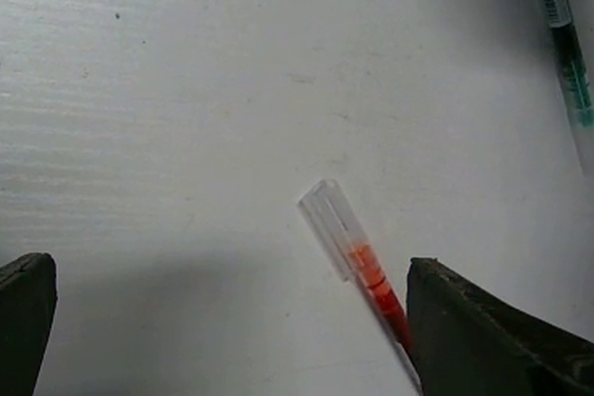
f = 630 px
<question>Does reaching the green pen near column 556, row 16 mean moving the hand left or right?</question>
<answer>Right</answer>
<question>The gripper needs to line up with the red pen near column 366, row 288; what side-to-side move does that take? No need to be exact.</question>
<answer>Right by 5 centimeters</answer>
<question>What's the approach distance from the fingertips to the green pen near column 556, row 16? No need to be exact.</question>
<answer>15 centimeters</answer>
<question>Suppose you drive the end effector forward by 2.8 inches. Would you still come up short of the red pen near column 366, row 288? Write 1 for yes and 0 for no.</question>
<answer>0</answer>
